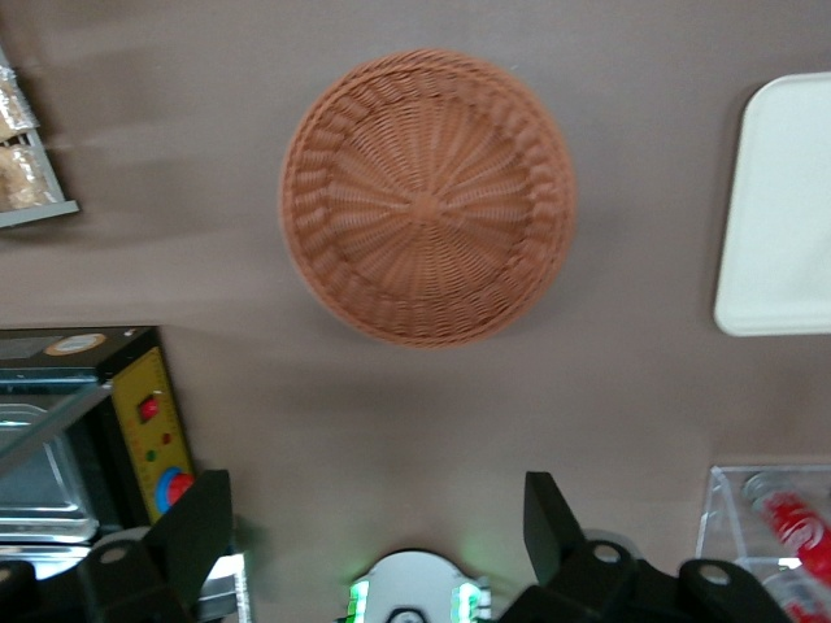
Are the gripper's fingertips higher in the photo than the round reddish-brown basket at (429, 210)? no
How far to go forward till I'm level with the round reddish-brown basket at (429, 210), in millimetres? 398 mm
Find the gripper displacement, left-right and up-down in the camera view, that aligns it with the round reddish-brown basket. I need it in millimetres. 25 mm to the right, 103 mm up
